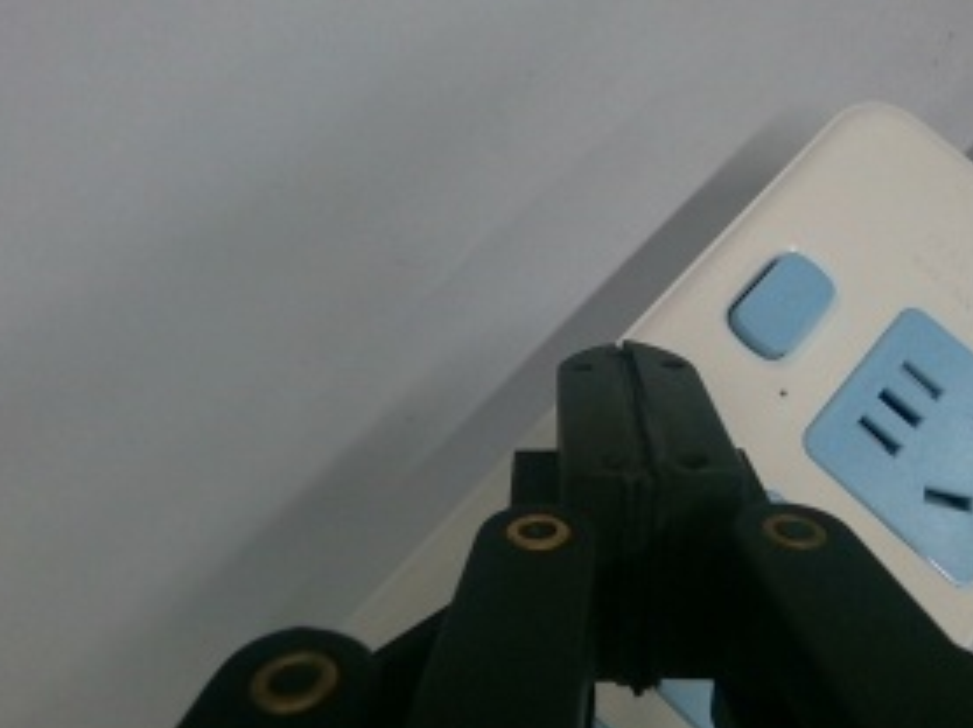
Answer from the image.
For someone opposite the camera, to bring the blue switch button at [778, 306] closer to the blue socket, should I say move it to your right or left?
left
If you stood in front of the camera facing into its lens, which hand would be on the side of the blue switch button at [778, 306]: right or left?
left
Could the gripper sweep through the whole right half of the photo and hit the blue socket?
yes
